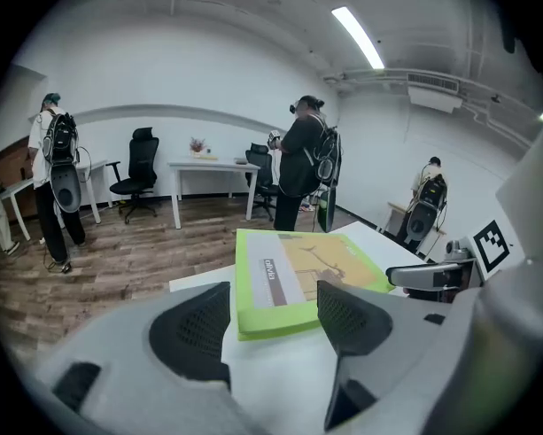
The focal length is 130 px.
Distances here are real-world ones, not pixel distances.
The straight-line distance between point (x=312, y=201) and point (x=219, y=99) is 279.0 cm.
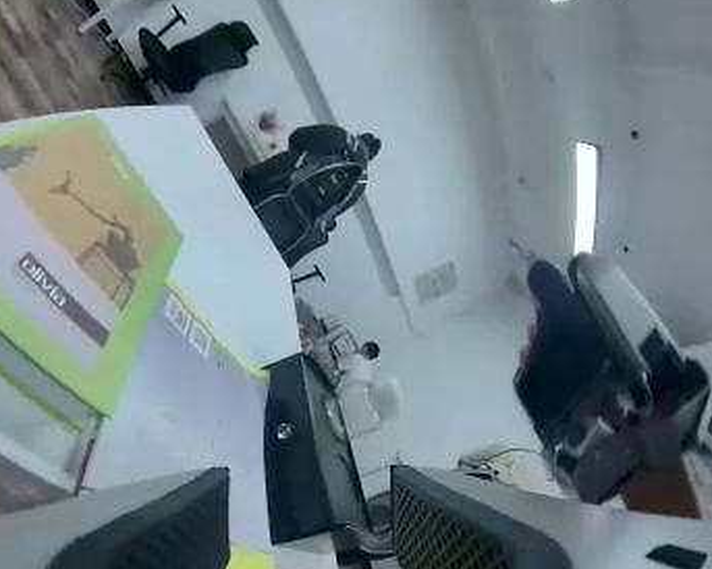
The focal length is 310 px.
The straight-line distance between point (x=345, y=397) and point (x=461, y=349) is 382.4 cm.
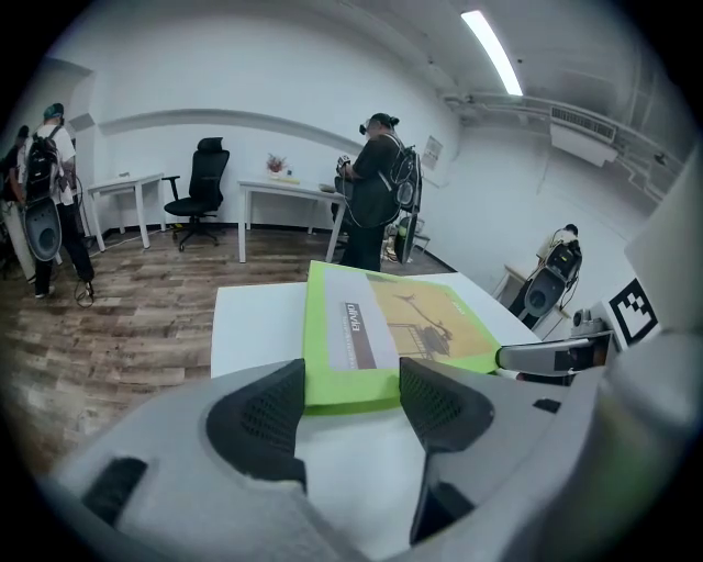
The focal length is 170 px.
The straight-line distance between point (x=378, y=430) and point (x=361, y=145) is 280.5 cm.
